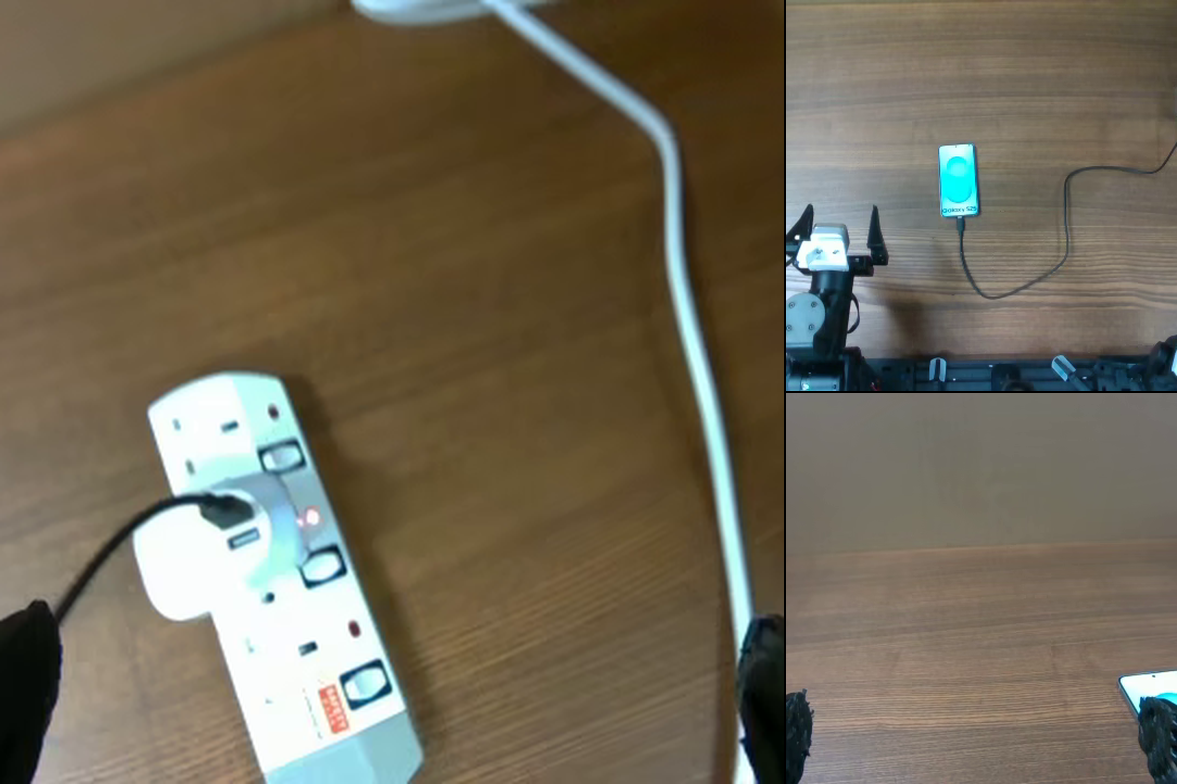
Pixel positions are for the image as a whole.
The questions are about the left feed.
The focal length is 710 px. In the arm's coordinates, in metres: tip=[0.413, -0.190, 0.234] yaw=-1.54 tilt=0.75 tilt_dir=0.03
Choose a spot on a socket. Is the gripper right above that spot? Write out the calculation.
Socket: pixel (282, 589)
Going straight down, the gripper lands at: (400, 629)
Offset right in the picture ~ -0.054 m
Offset up in the picture ~ 0.017 m
Picture right, in the arm's axes = (cos(yaw), sin(yaw)) = (cos(-1.54), sin(-1.54)) = (0.031, -1.000)
Picture up, in the arm's axes = (-sin(yaw), cos(yaw)) = (1.000, 0.031)
Move = offset right * picture right + offset up * picture up = -0.054 * (0.031, -1.000) + 0.017 * (1.000, 0.031) = (0.015, 0.055) m
New position = tip + move = (0.413, -0.190) + (0.015, 0.055) = (0.428, -0.135) m
Length of the move = sqrt(0.015**2 + 0.055**2) = 0.057 m
Lined up (within 0.02 m)? 0.057 >= 0.02, so no
